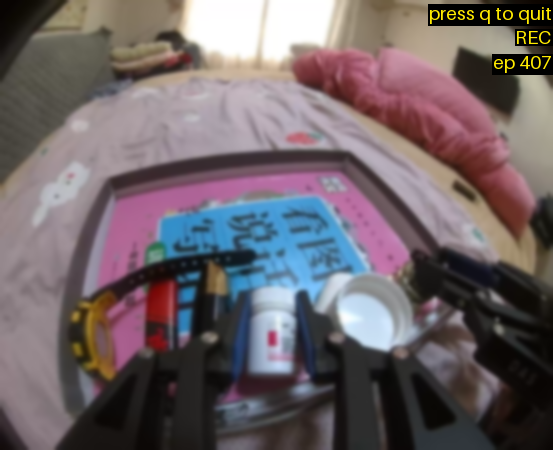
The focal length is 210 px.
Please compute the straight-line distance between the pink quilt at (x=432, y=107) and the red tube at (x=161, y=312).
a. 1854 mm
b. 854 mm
b.
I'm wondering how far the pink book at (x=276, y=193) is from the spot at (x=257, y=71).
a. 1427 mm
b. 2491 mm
a.
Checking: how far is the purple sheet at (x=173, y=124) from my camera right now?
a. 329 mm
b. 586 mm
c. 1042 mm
a.
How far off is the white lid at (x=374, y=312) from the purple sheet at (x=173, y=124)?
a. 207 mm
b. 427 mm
b.
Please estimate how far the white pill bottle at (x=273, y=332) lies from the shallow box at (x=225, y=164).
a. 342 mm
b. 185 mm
b.
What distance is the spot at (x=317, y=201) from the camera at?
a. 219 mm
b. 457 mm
a.
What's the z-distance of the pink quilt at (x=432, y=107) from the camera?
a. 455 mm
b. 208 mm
a.
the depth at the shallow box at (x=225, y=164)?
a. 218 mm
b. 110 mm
a.
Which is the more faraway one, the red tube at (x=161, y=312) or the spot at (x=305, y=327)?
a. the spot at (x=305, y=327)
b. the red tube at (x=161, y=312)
b.
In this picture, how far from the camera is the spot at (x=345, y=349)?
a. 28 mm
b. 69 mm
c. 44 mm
b.
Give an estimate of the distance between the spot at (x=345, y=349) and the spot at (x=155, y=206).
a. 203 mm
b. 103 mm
a.
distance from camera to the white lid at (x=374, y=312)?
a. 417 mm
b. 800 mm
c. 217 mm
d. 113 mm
d.
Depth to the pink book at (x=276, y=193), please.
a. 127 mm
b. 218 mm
b.
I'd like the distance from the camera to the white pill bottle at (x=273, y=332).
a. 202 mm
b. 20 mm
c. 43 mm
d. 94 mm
d.
